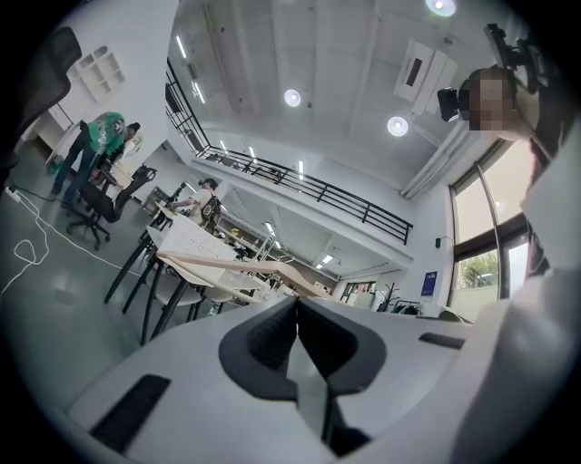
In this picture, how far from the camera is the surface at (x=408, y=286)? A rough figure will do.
about 90 inches

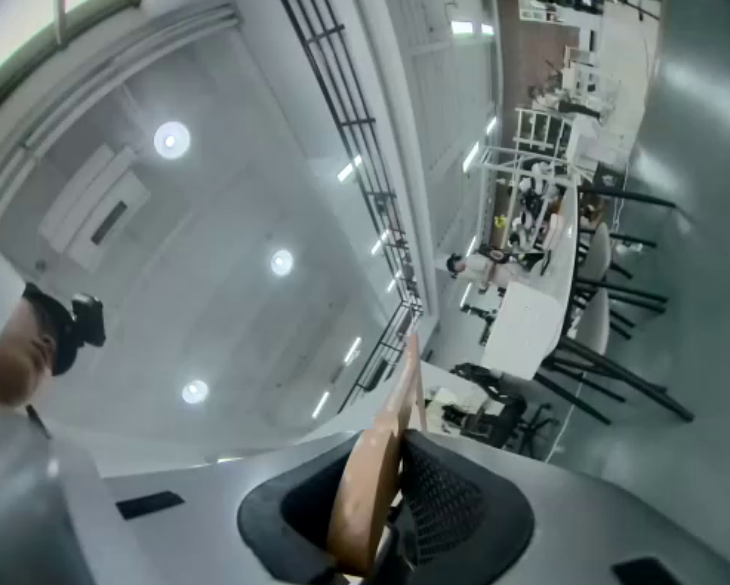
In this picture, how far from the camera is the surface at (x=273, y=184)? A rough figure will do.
about 154 inches

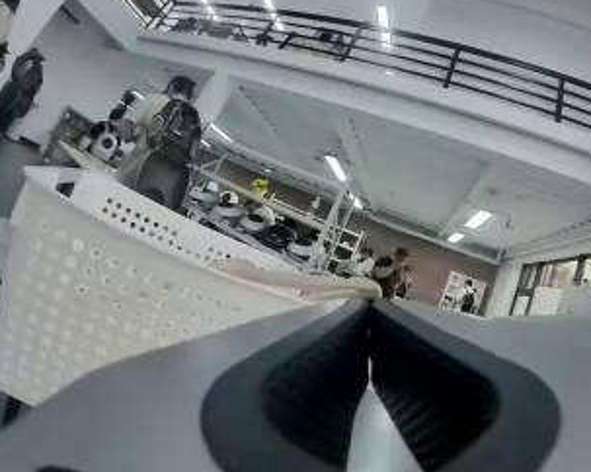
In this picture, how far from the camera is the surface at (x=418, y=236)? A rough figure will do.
about 240 inches

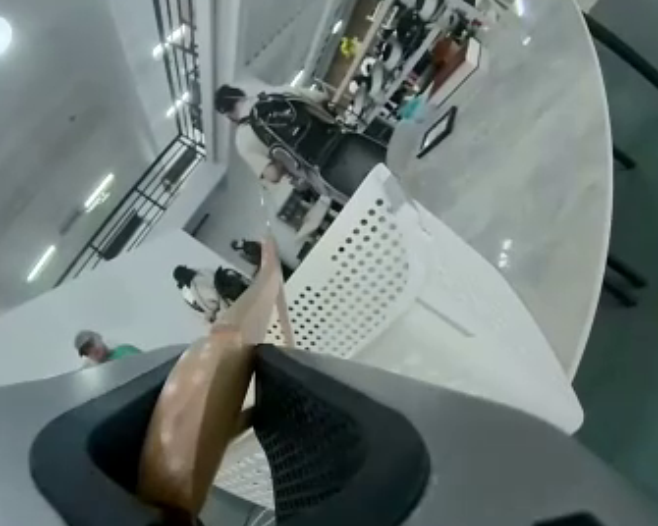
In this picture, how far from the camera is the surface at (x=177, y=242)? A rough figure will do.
about 119 inches

